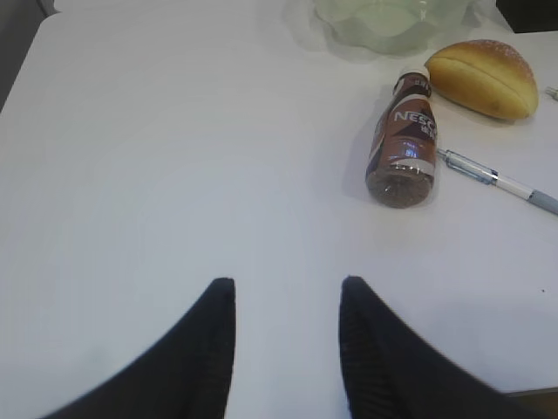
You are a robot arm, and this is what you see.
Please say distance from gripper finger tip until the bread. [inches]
Approximately 15.6 in.
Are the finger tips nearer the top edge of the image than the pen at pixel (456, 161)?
No.
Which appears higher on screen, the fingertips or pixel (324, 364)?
The fingertips are higher in the shot.
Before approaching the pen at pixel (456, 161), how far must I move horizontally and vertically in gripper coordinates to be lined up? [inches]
The gripper should go 6.6 in right and 1.9 in down.
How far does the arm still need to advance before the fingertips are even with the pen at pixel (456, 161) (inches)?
The pen at pixel (456, 161): 11.9 in.
